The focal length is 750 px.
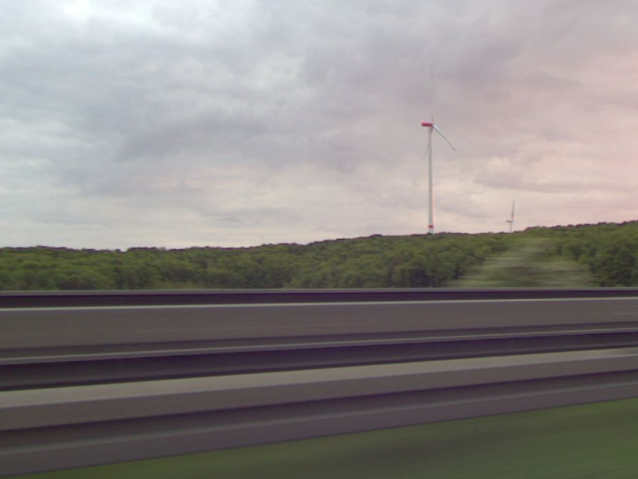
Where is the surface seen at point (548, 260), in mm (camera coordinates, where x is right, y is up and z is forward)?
(9332, -844, 29964)

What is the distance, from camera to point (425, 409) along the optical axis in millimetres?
4480

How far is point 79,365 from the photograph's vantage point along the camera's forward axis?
5766mm

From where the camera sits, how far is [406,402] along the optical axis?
4.49 meters

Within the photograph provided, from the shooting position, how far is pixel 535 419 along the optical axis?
5675mm

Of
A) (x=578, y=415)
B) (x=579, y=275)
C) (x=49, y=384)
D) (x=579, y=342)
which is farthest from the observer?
(x=579, y=275)

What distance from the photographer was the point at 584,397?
5.16 metres

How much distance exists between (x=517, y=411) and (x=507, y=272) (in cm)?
2500

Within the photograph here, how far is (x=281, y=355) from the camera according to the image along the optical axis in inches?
254

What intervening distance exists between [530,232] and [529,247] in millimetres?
855

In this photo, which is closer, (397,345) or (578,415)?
(578,415)

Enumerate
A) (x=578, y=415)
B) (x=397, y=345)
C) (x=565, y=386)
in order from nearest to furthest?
1. (x=565, y=386)
2. (x=578, y=415)
3. (x=397, y=345)

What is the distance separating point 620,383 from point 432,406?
175cm

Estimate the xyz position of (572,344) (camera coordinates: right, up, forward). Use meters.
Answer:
(2.81, -1.12, 8.13)

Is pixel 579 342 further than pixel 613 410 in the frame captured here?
Yes

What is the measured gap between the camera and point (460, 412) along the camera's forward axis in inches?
181

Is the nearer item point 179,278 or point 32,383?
point 32,383

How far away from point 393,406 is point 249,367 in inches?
82.8

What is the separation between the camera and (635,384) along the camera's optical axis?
5.43 m

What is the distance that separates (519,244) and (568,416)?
2537cm

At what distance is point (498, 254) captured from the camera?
29.9 m

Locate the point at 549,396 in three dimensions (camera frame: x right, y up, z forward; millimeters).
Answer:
(1570, -1030, 5013)

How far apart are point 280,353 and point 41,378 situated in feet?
6.23
